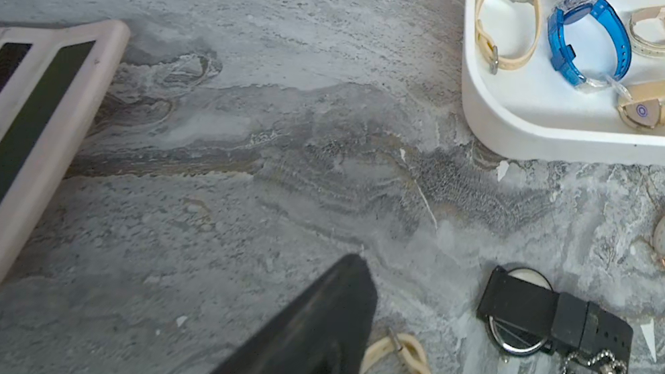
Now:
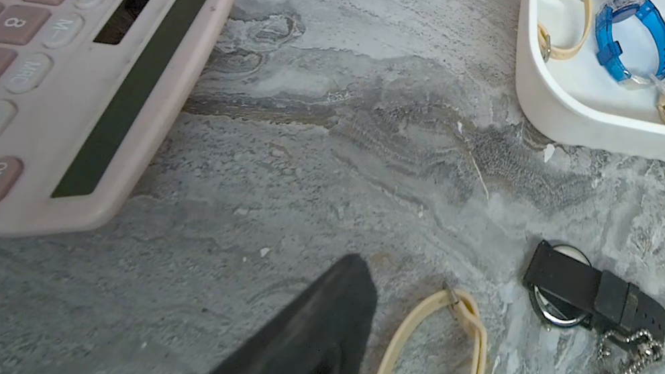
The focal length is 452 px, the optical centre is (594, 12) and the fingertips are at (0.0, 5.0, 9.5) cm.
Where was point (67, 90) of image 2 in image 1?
out of view
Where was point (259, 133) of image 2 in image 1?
[171, 189]
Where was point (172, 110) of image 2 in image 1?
[51, 176]
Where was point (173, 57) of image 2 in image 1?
[51, 119]
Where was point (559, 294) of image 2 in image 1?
[516, 323]
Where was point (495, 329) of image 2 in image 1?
[449, 368]
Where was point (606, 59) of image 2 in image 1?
[559, 64]
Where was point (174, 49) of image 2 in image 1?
[51, 111]
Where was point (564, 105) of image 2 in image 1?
[507, 125]
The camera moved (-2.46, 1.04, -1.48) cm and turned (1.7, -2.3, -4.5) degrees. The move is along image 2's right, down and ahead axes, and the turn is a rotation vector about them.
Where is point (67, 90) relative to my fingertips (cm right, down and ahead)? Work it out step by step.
Match in image 1: out of view, so can't triangulate
Depth ~ 19.4 cm
Right of the camera ~ -22.7 cm
Down from the camera ~ 3.1 cm
Offset = (right, down, depth) - fingertips = (-22.7, 3.1, 19.4) - (0.0, 5.0, 9.5) = (-22.7, -1.9, 9.9) cm
If I closed now, would that point be between the fingertips? no
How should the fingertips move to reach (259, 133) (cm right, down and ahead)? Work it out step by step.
Match in image 1: (171, 189)
Lens distortion: small
Without the rotation = (171, 189) rotated by (-1.7, 2.3, 4.5) degrees = (187, 166)
Shift in x = 187 - 259 = -72 px
Pixels from centre = 187 - 594 = -407 px
Depth = (focal length * move right - pixels from centre * move ahead) / shift = (452 * (-2.46) - (-407) * (-1.48)) / (-72) = (-1111.92 - 602.36) / (-72) = -1714.28 / (-72) = 23.8 cm
Right of the camera ~ -17.7 cm
Down from the camera ~ 5.9 cm
Offset = (right, down, depth) - fingertips = (-17.7, 5.9, 23.8) - (0.0, 5.0, 9.5) = (-17.7, 0.9, 14.3) cm
If I closed now, would that point be between the fingertips? no
